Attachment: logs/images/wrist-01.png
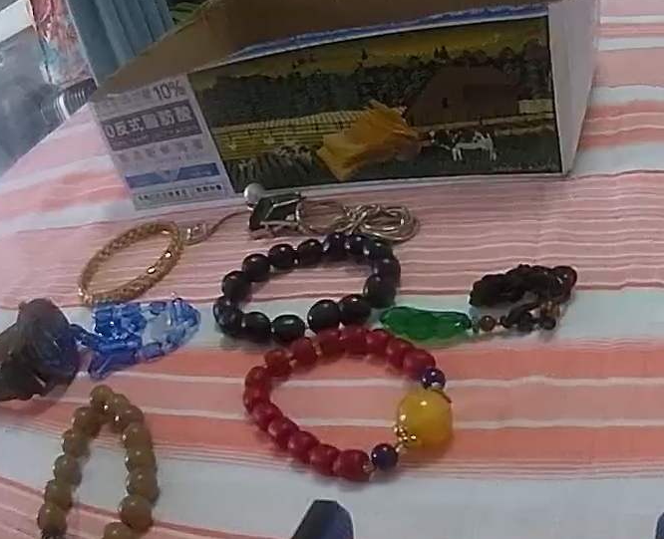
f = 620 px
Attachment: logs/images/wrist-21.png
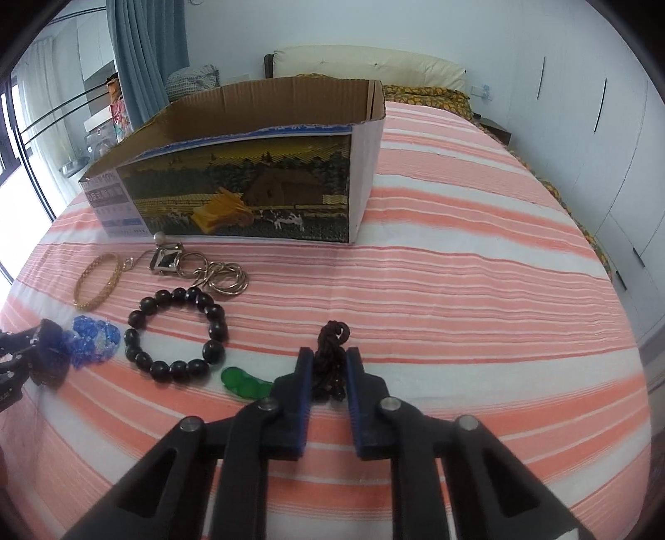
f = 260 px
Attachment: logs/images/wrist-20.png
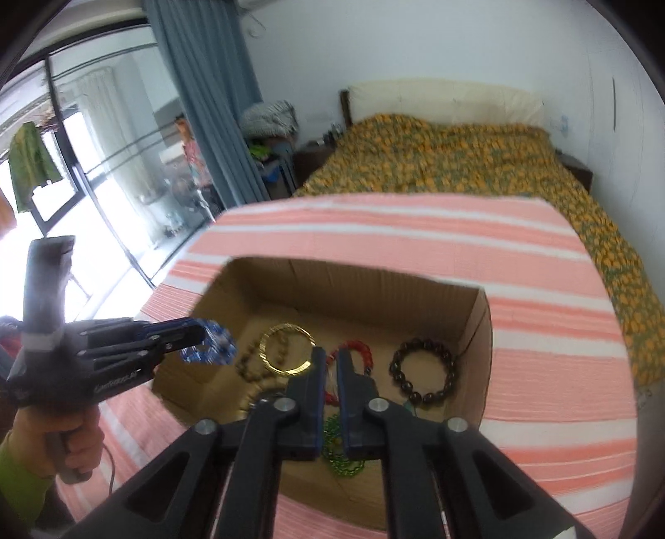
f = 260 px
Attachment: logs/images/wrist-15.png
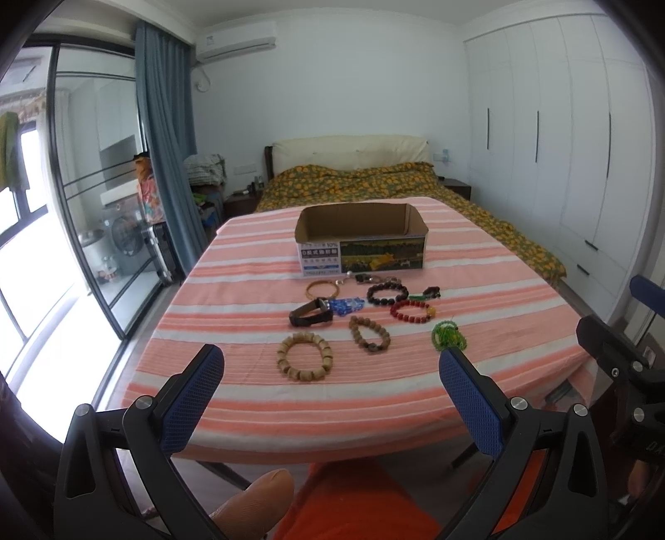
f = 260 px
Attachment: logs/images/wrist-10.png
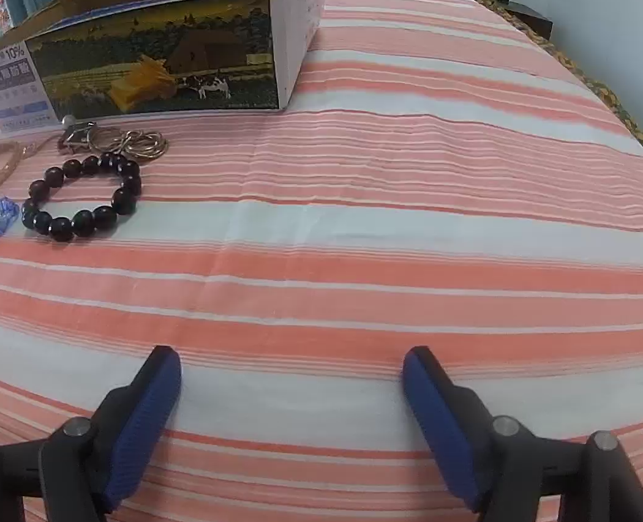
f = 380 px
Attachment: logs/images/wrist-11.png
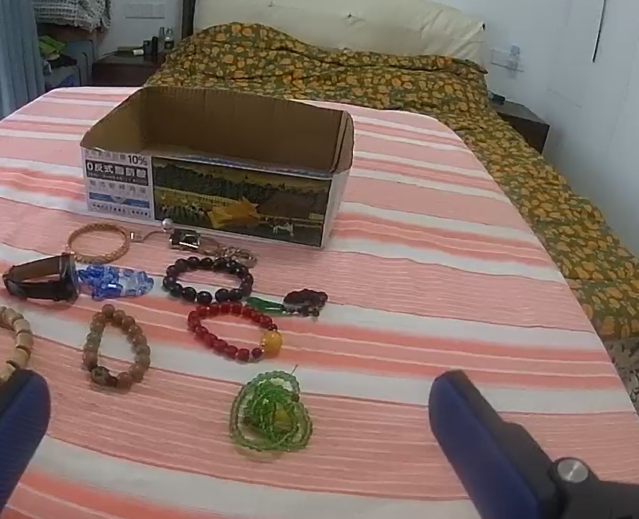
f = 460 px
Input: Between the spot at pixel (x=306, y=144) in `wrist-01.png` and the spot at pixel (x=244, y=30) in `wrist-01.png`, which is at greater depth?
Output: The spot at pixel (x=244, y=30) in `wrist-01.png`.
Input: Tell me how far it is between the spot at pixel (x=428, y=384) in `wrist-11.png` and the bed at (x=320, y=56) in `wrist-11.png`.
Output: Roughly 220.9 centimetres.
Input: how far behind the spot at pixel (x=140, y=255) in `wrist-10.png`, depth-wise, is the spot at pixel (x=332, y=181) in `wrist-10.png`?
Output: Something like 3.0 centimetres.
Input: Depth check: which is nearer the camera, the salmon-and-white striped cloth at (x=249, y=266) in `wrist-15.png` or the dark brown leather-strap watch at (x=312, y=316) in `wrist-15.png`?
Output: The dark brown leather-strap watch, by the look of it.
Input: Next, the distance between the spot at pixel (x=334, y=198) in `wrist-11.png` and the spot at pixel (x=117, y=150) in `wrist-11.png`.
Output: Somewhere around 29.6 centimetres.
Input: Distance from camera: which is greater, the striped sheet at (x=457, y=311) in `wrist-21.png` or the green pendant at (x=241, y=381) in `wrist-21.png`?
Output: That would be the striped sheet.
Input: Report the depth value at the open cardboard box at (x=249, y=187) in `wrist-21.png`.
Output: 14.8 centimetres.
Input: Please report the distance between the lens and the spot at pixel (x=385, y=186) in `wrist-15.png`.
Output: About 223.9 centimetres from the camera.
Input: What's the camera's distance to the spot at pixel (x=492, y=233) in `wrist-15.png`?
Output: 133.6 centimetres.
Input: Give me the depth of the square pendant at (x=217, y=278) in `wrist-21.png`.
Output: Around 15.7 centimetres.
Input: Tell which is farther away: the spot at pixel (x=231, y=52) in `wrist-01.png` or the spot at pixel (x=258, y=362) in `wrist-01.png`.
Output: That would be the spot at pixel (x=231, y=52) in `wrist-01.png`.
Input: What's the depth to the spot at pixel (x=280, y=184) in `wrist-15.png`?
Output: Close to 228.2 centimetres.
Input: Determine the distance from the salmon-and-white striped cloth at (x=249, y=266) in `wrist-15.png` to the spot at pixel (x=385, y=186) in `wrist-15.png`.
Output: My estimate is 194.4 centimetres.
